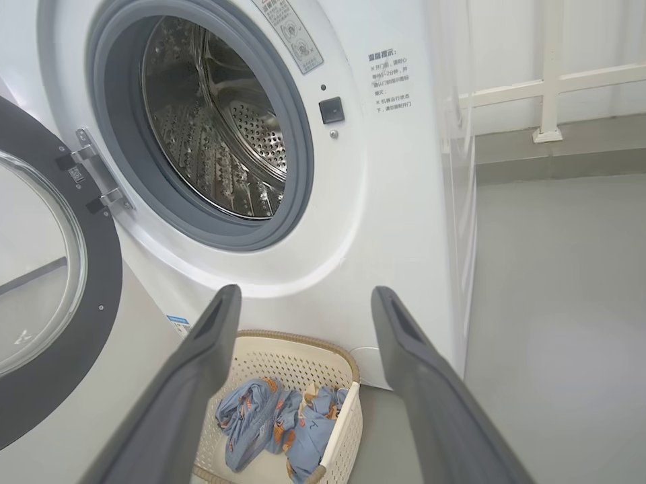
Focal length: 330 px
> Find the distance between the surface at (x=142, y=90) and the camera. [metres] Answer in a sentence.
The camera sees the surface at (x=142, y=90) at a depth of 0.506 metres.
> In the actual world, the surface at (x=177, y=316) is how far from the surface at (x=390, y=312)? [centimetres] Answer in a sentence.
A straight line from the surface at (x=177, y=316) to the surface at (x=390, y=312) would be 70.2 centimetres long.
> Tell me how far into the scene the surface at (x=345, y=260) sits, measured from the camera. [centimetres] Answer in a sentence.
Looking through the camera, the surface at (x=345, y=260) is about 41.8 centimetres away.
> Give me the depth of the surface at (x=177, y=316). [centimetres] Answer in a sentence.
From where the picture was taken, the surface at (x=177, y=316) is about 69.2 centimetres away.
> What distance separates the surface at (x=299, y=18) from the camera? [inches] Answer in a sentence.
The distance between the lens and the surface at (x=299, y=18) is 12.0 inches.
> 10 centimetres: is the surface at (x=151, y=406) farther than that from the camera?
No
